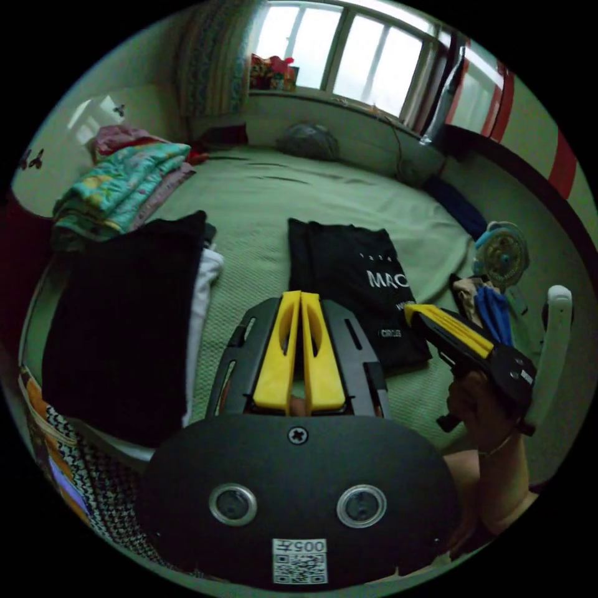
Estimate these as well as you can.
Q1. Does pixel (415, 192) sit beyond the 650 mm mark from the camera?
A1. Yes

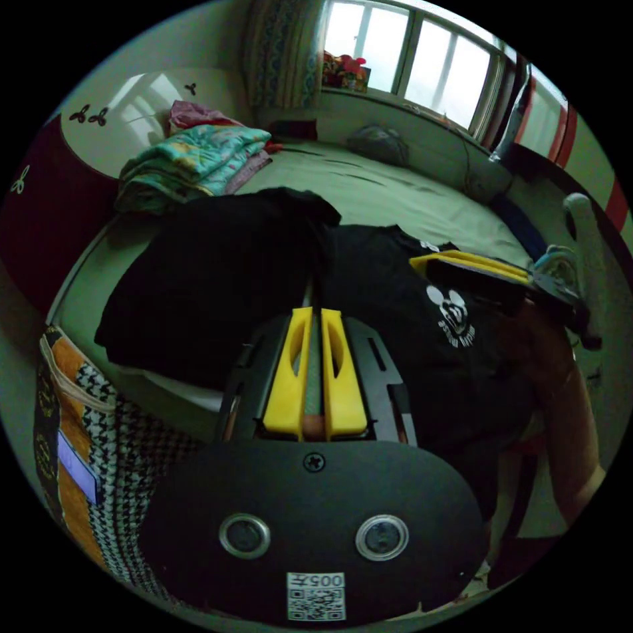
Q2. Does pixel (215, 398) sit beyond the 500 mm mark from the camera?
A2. No

